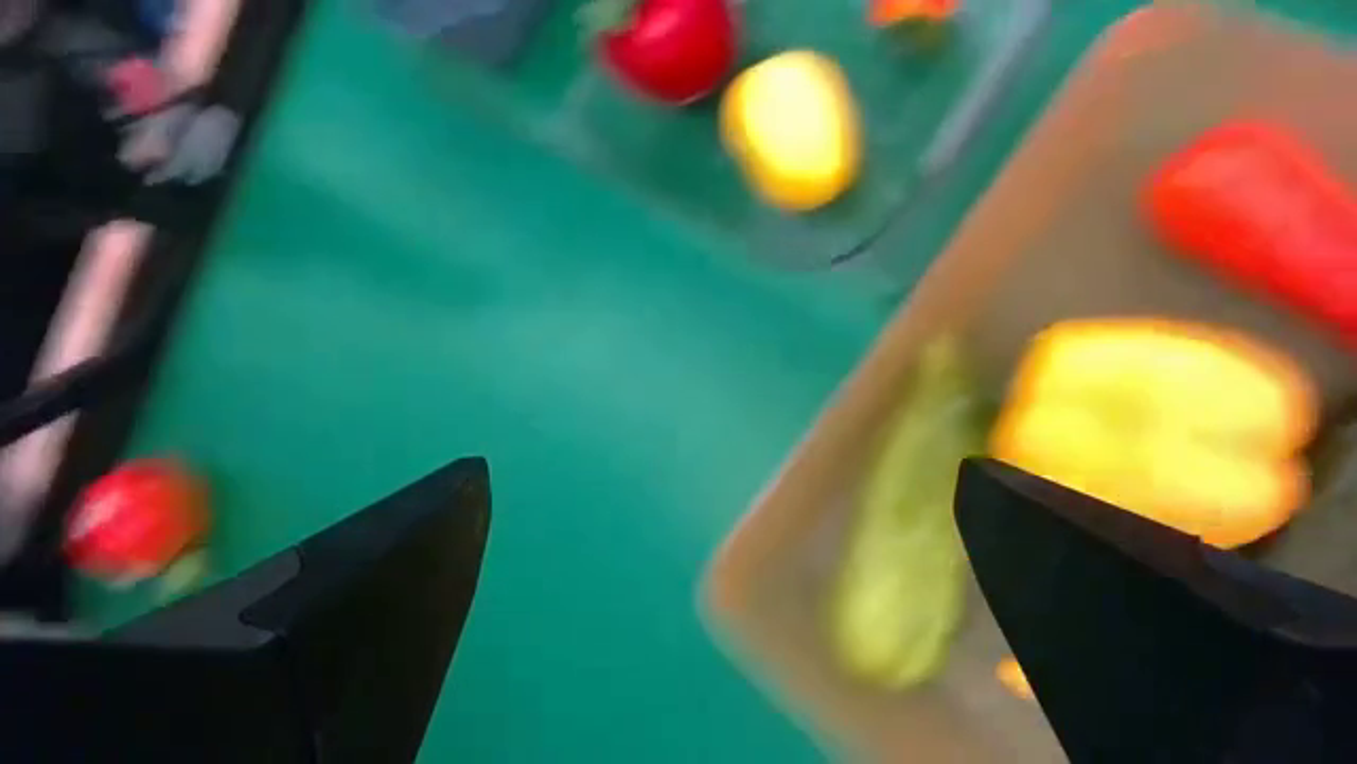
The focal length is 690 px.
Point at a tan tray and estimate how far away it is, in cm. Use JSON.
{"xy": [1061, 213], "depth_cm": 27.1}
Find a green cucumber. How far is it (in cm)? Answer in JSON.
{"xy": [902, 544], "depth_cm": 24.3}
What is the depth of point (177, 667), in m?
0.046
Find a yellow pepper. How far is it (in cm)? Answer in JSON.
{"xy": [1156, 425], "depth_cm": 19.7}
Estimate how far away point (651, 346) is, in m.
0.358
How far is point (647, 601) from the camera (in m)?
0.343
